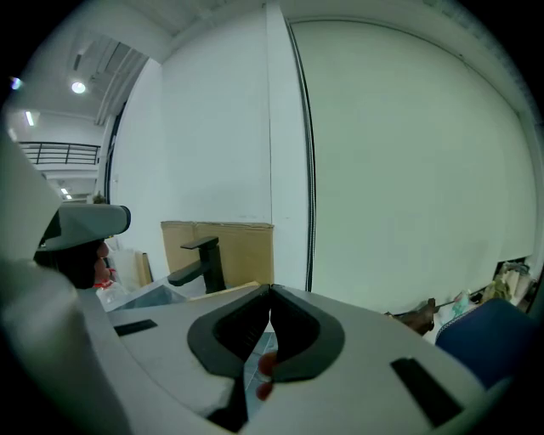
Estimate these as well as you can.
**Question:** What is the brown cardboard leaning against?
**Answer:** The brown cardboard is leaning against the white wall.

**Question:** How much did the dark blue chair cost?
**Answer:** Can't tell from the photo.

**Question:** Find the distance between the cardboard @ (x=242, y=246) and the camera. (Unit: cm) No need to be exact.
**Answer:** Roughly 38 centimeters

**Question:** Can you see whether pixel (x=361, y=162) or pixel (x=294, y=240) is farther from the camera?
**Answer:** Pixel (x=361, y=162)

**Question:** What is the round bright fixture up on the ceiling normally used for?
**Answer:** It is normally used to light up the room.

